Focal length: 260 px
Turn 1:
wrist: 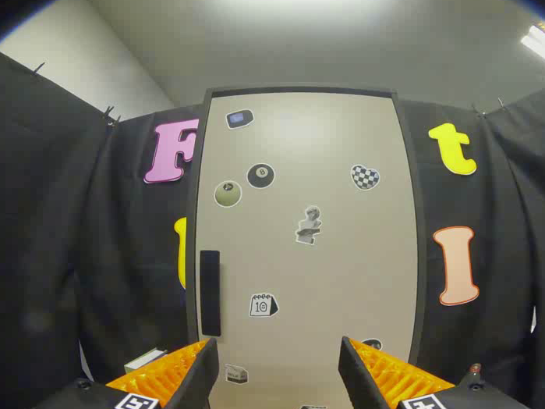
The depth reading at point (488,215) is 70.4 centimeters.
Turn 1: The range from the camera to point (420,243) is 34.4 centimeters.
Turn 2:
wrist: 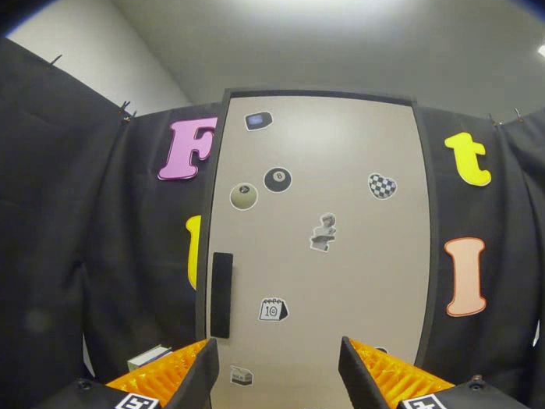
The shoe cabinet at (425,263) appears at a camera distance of 32.9 centimeters.
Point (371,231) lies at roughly 35.2 centimeters from the camera.
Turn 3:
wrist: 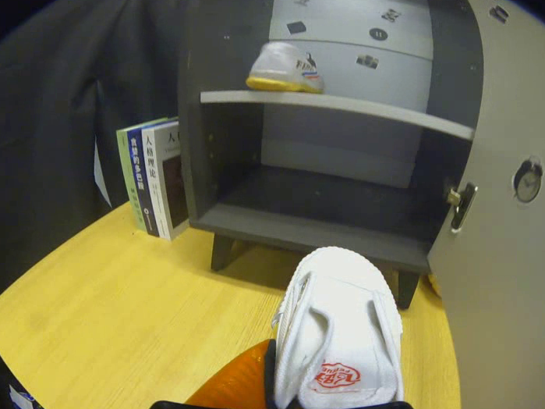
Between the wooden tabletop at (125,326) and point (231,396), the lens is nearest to point (231,396).
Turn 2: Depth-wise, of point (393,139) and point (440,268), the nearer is point (393,139).
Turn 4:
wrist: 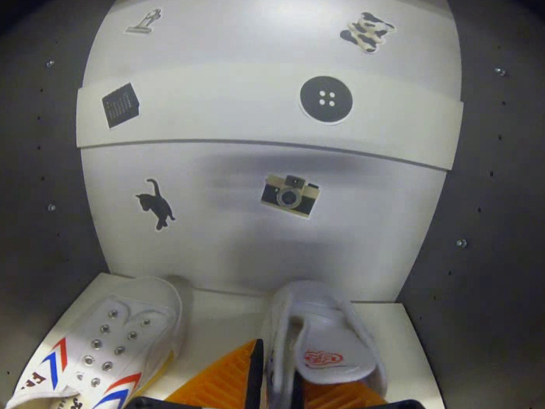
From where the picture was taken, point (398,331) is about 18.5 centimeters away.
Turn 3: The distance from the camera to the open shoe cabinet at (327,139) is 54.7 centimeters.
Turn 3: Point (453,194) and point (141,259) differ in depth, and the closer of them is point (453,194).
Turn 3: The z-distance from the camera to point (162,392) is 21.1 centimeters.
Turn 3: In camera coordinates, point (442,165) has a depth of 33.1 centimeters.
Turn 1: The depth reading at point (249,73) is 187.5 centimeters.
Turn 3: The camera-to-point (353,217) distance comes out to 38.0 centimeters.
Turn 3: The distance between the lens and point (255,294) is 38.2 centimeters.
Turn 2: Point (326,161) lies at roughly 38.8 centimeters from the camera.
